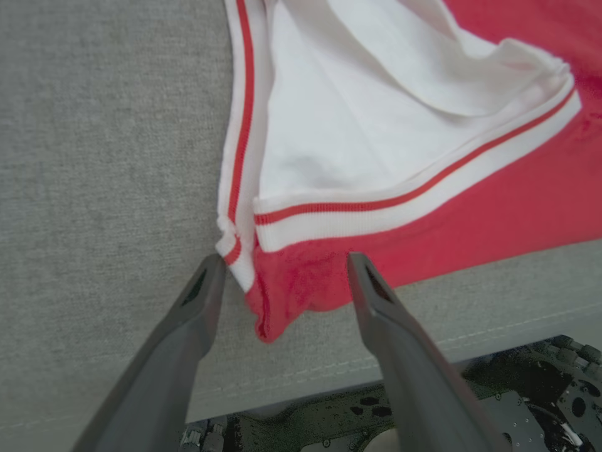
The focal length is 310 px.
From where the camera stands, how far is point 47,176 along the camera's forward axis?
10.4cm

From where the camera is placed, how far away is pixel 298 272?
12.5 cm

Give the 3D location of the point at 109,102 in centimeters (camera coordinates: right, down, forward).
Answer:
(-7.0, -4.5, 11.0)

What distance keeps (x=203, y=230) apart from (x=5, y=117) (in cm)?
7.8

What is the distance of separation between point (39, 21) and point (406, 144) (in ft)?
0.48

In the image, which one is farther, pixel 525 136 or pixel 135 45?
pixel 525 136

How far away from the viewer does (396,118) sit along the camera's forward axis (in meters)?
0.13

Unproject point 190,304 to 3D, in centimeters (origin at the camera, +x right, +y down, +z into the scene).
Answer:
(-3.0, 2.1, 8.1)

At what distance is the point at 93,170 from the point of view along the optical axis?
10.7 cm

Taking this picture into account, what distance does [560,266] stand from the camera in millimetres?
171

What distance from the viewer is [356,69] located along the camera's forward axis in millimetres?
129

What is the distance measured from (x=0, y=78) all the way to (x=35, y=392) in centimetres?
11.4

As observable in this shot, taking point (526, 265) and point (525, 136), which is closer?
point (525, 136)

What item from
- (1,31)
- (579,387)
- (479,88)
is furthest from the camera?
(579,387)

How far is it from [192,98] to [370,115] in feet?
0.23

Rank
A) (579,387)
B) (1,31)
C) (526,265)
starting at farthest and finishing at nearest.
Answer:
(579,387) → (526,265) → (1,31)

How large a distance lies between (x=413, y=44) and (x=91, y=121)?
0.13m

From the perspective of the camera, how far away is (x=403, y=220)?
13.2 cm

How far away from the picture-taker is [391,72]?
0.421ft

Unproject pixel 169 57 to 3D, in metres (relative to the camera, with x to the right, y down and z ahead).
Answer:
(-0.050, -0.064, 0.116)

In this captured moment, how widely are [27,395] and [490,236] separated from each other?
0.21 metres

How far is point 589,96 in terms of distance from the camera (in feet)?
0.52

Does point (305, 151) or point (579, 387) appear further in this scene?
point (579, 387)
